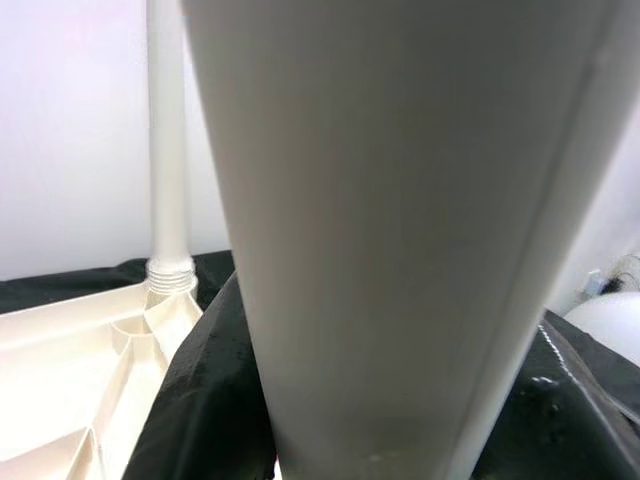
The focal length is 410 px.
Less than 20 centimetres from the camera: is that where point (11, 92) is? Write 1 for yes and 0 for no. 0
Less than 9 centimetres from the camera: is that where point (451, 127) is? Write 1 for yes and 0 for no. 1
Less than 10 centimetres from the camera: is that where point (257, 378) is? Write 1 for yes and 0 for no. 1
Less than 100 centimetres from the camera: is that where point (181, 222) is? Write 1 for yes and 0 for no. 1
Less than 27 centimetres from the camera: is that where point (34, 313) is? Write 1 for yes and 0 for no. 0
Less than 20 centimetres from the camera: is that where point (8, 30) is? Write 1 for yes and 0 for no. 0
